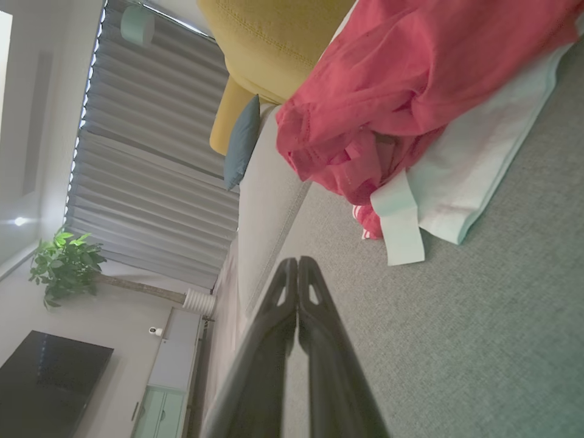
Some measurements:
- shallower of the garment @ [410, 92] and the leafy plant @ [66, 264]: the garment
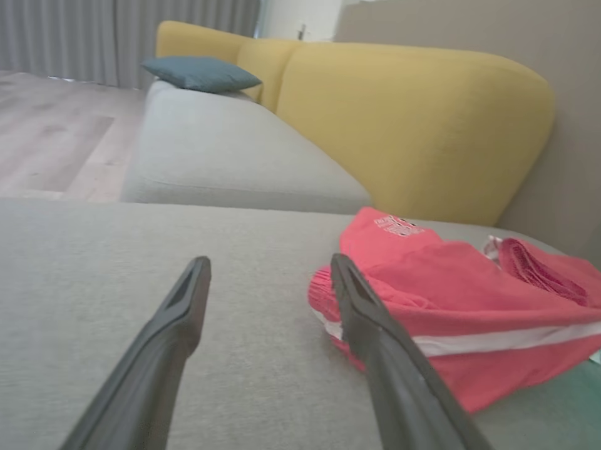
- shallower of the yellow backrest @ [412, 124] and the garment @ [462, 294]: the garment
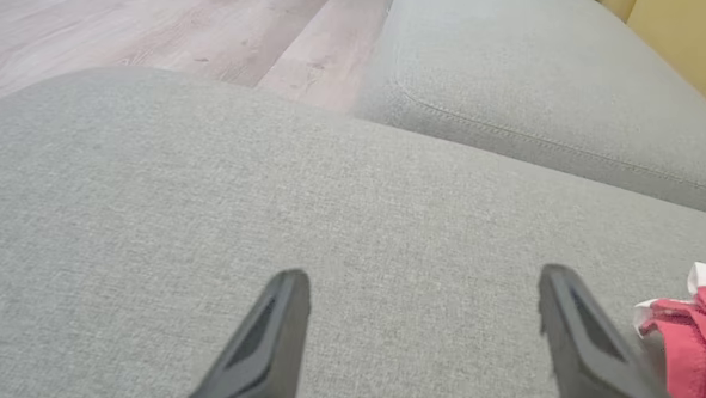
- shallower of the point at [417, 255] and the point at [222, 136]: the point at [417, 255]
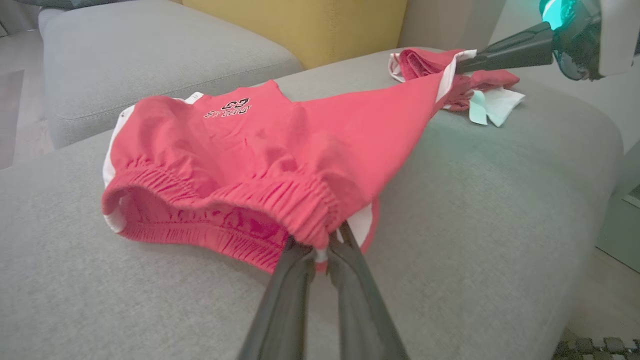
- shallower of the point at [330, 105] and the point at [451, 15]: the point at [330, 105]
